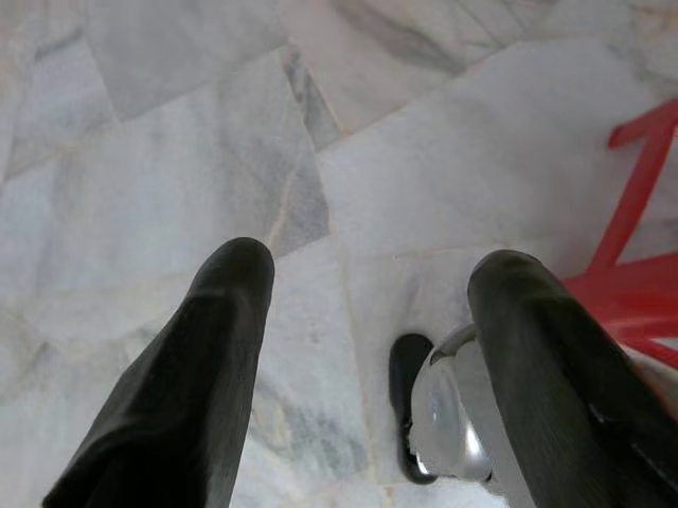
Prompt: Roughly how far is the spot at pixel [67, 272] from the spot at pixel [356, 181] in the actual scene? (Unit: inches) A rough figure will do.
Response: approximately 19 in

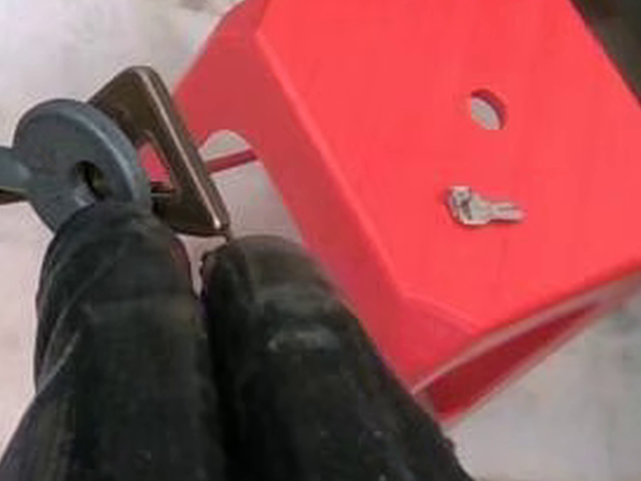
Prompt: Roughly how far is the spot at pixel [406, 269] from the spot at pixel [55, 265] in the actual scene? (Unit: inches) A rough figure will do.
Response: approximately 19 in

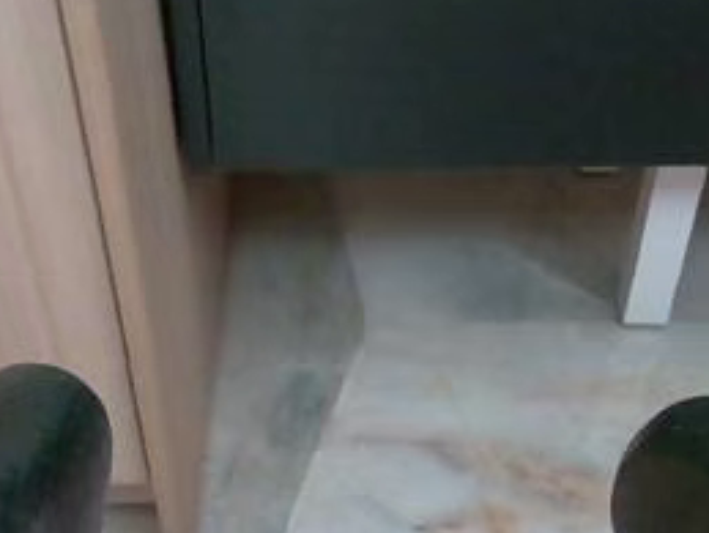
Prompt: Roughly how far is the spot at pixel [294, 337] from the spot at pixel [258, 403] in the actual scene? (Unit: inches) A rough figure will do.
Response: approximately 3 in

